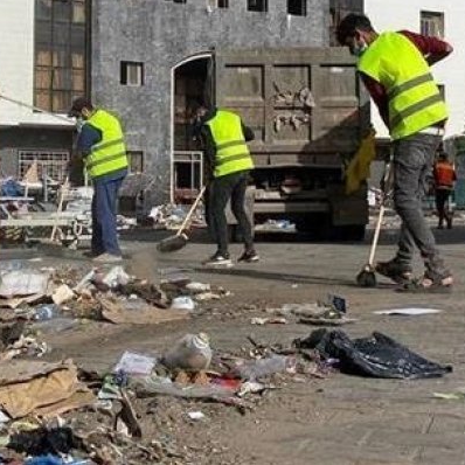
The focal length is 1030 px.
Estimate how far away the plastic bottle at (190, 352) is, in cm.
465.2
